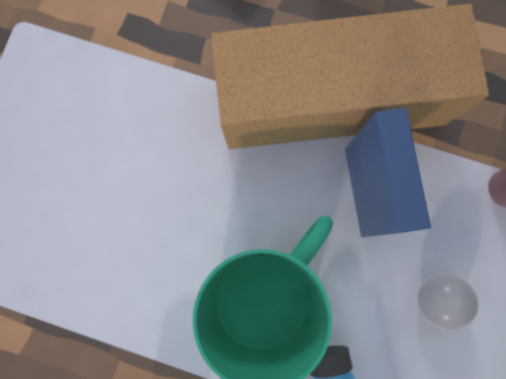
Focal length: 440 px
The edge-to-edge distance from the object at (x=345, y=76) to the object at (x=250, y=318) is 6.3 cm.
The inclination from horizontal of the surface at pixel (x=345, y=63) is 0°.
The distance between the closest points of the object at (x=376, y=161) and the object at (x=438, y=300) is 4.1 cm.
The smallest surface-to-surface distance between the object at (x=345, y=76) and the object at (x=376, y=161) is 0.9 cm.
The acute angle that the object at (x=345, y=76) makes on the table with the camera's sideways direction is 6°.
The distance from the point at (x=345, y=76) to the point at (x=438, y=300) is 16.3 cm.
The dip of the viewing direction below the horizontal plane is 82°.
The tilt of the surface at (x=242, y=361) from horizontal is 87°.
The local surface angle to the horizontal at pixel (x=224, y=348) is 86°.
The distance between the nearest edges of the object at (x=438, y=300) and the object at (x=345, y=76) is 11.2 cm.
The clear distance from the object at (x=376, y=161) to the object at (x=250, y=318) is 2.8 cm.
